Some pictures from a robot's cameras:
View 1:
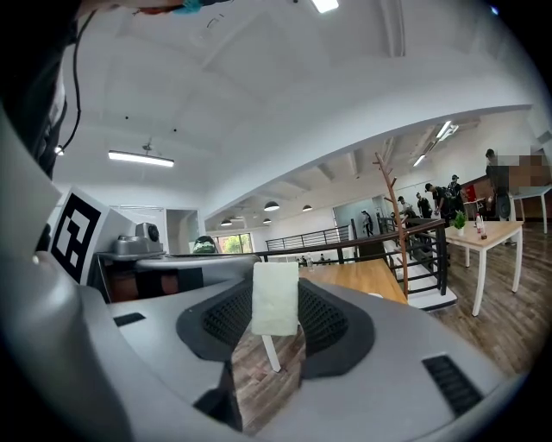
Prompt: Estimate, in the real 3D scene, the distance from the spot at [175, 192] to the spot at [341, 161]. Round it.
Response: 19 ft

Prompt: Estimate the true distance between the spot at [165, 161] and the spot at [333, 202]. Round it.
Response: 23 ft

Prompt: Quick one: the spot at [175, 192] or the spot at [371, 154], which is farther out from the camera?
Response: the spot at [371, 154]

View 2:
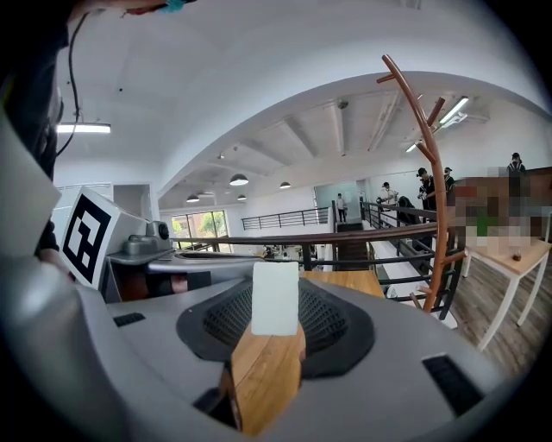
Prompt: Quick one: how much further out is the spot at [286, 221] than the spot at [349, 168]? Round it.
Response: 5 ft

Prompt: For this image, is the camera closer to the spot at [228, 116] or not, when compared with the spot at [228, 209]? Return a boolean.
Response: true

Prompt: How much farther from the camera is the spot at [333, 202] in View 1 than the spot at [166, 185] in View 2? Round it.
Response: 14 ft

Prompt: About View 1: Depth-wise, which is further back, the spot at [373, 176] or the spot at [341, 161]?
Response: the spot at [373, 176]

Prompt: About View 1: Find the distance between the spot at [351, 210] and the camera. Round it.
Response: 21 ft

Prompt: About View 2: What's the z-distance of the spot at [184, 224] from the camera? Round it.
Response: 18 ft

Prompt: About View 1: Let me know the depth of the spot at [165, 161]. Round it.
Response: 6 ft

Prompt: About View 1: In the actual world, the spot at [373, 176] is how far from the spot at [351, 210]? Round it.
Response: 7 ft

